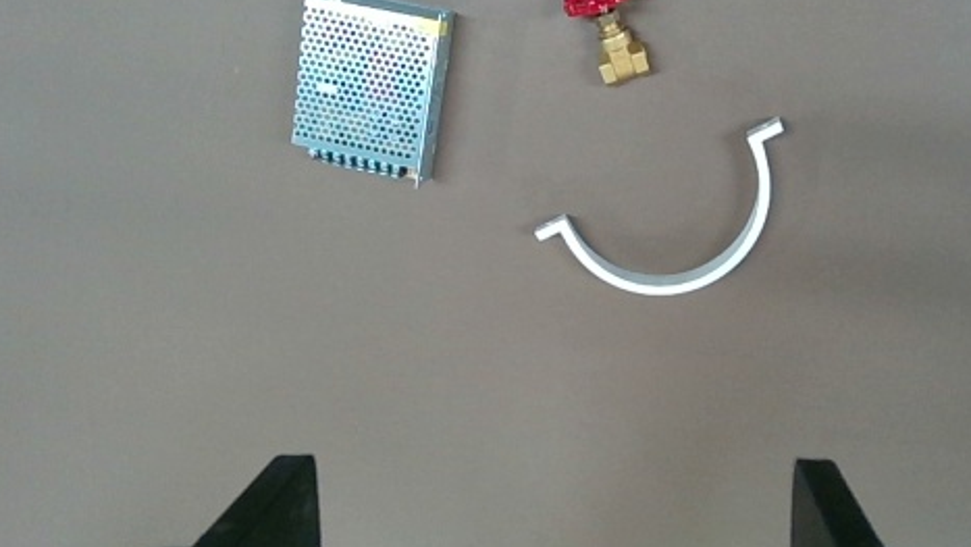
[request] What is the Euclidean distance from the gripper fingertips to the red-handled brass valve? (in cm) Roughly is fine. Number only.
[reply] 44
